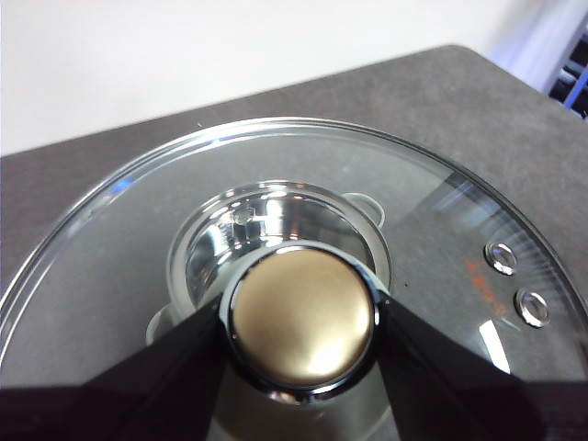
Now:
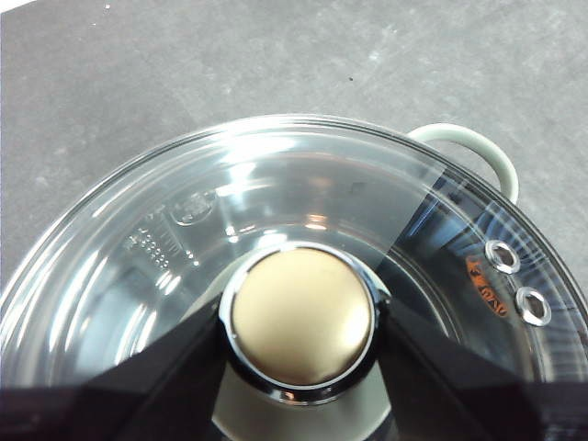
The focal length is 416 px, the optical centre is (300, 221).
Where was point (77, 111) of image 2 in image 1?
[177, 179]
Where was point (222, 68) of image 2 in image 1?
[259, 165]
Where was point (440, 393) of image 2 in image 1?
on the gripper
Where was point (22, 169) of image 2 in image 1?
[145, 204]
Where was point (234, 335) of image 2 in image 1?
moved
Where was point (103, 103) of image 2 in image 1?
[192, 176]
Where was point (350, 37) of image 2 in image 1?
[334, 157]
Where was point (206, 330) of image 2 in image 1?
on the gripper
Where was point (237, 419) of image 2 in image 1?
moved
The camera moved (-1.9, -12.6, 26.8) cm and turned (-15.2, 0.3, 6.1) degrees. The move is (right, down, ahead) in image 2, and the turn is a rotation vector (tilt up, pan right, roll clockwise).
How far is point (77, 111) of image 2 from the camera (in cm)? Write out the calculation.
In image 1: (177, 179)
Lens distortion: small
Corrected for the turn = (177, 179) rotated by (15.2, -0.3, -6.1) degrees = (157, 76)
Shift in x = 157 - 77 = 80 px
Pixels from centre = 157 - 300 = -143 px
Depth = (focal length · move right - pixels from centre · move ahead) / shift = (416 · (-1.9) - (-143) · 26.8) / 80 = (-790.4 - (-3832.4)) / 80 = 3042 / 80 = 38.0 cm
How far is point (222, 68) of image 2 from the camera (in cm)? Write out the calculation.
In image 1: (259, 165)
Lens distortion: small
Corrected for the turn = (259, 165) rotated by (15.2, -0.3, -6.1) degrees = (241, 51)
Shift in x = 241 - 222 = 19 px
Pixels from centre = 241 - 300 = -59 px
Depth = (focal length · move right - pixels from centre · move ahead) / shift = (416 · (-1.9) - (-59) · 26.8) / 19 = (-790.4 - (-1581.2)) / 19 = 790.8 / 19 = 41.6 cm
